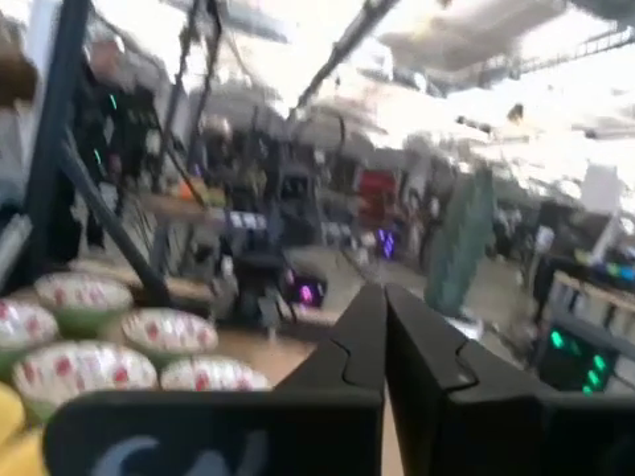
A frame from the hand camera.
**Question:** Let me know the depth of the surface at (274, 327).
**Answer:** 80.5 cm

**Question:** Let me know the depth of the surface at (11, 230).
**Answer:** 75.3 cm

**Question:** Let me know the depth of the surface at (340, 373).
**Answer:** 6.2 cm

**Question:** Let me know the depth of the surface at (220, 198).
**Answer:** 248.8 cm

**Question:** Let me know the depth of the surface at (592, 376).
**Answer:** 307.7 cm

